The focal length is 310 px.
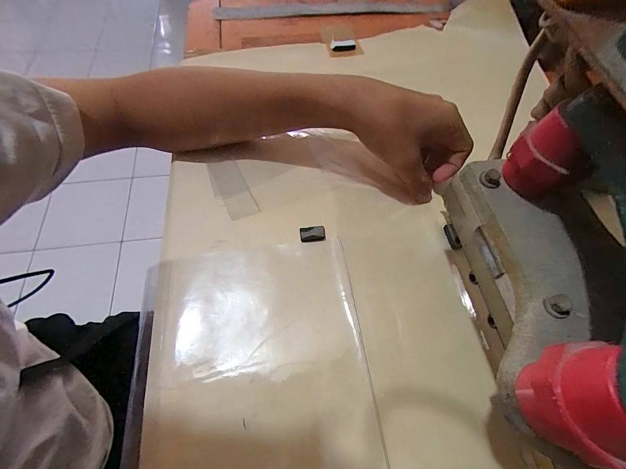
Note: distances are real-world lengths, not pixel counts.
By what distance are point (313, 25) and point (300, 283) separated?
418 millimetres

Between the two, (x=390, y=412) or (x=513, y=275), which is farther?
(x=390, y=412)

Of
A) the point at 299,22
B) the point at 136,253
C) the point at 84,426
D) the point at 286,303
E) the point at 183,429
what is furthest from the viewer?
the point at 136,253

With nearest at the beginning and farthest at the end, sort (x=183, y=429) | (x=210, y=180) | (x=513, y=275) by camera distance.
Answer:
(x=513, y=275), (x=183, y=429), (x=210, y=180)

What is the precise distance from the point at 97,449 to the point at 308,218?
38.4 centimetres

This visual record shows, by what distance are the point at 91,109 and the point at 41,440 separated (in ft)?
1.179

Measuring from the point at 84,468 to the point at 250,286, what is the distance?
324mm

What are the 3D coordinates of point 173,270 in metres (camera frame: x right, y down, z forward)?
(-0.120, 0.031, 0.265)

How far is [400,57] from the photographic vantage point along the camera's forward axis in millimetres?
435

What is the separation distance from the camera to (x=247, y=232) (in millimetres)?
281

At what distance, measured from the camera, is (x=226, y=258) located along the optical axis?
0.271 metres

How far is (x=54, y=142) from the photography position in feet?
0.833

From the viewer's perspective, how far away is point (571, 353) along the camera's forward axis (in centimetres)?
10.8

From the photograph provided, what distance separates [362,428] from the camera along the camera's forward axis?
209 millimetres

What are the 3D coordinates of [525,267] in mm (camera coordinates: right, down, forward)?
(109, 17, 158)

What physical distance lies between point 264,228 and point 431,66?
1.140ft

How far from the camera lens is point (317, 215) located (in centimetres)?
28.6

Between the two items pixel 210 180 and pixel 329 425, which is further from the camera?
pixel 210 180

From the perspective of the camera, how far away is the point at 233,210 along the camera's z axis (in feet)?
0.948

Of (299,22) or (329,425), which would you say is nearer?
(329,425)

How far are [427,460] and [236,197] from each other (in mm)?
252

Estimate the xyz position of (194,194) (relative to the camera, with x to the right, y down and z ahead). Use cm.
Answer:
(-11.6, -3.9, 30.5)

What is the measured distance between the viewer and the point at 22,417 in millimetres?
337
